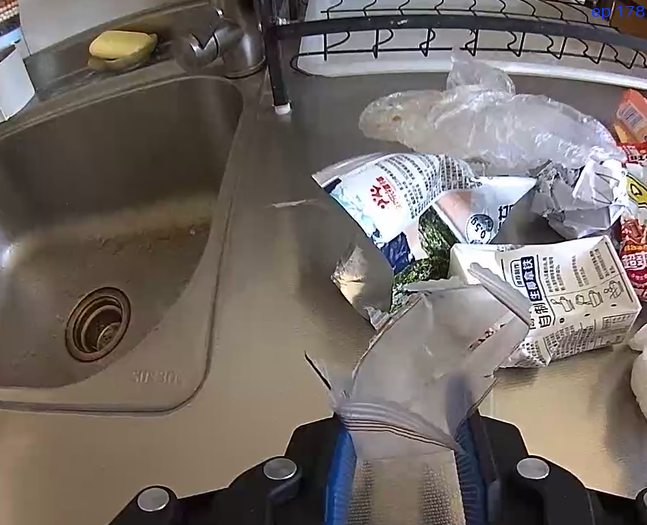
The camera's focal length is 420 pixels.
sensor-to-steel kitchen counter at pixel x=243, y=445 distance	6.4 in
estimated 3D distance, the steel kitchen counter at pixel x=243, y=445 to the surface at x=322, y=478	4.0 in
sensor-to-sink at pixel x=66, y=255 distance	22.9 in
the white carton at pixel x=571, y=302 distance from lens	6.4 in
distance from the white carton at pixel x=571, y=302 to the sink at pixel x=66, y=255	26.5 in
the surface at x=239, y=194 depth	10.4 in
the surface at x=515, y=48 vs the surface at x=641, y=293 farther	the surface at x=515, y=48
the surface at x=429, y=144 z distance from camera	7.5 in
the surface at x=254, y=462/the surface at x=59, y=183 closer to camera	the surface at x=254, y=462
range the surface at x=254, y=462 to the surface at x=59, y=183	22.2 in
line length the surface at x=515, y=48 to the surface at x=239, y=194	9.9 in
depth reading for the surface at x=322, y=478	2.9 in
